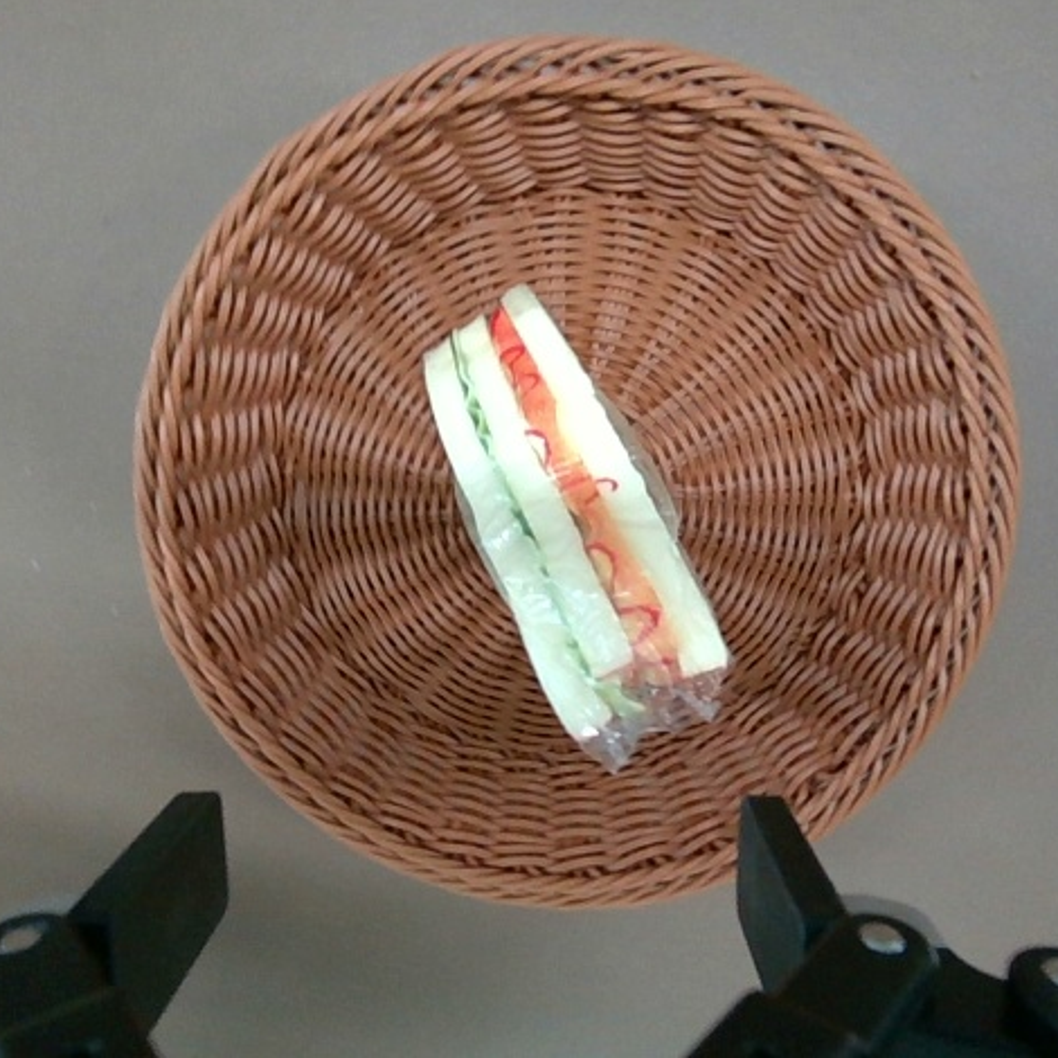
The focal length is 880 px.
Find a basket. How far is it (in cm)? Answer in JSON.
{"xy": [755, 287], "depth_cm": 31.3}
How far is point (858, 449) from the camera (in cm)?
32.3
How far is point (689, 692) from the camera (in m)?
0.222
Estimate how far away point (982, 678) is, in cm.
35.5
